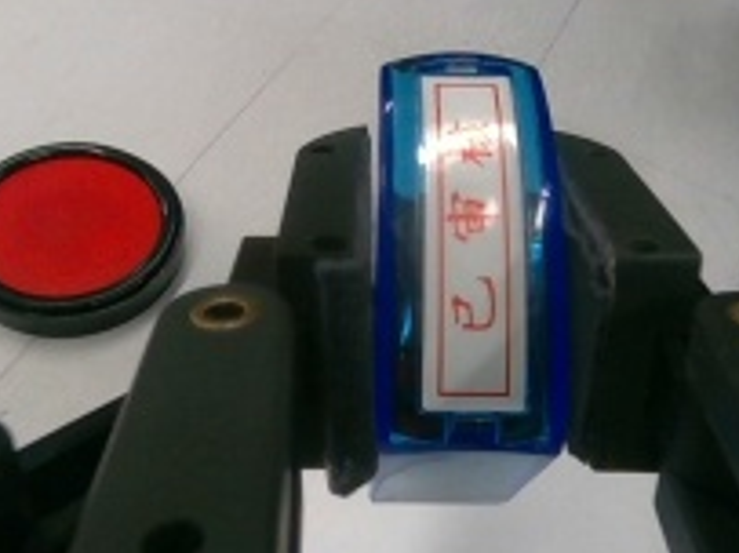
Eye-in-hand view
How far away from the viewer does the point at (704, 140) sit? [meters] 0.333 m.
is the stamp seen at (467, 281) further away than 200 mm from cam No.
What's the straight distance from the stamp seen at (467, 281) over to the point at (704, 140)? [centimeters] 27.7 cm.
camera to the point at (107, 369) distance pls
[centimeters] 23.4 cm.
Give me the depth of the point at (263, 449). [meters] 0.063 m.
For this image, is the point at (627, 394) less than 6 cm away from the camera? No.
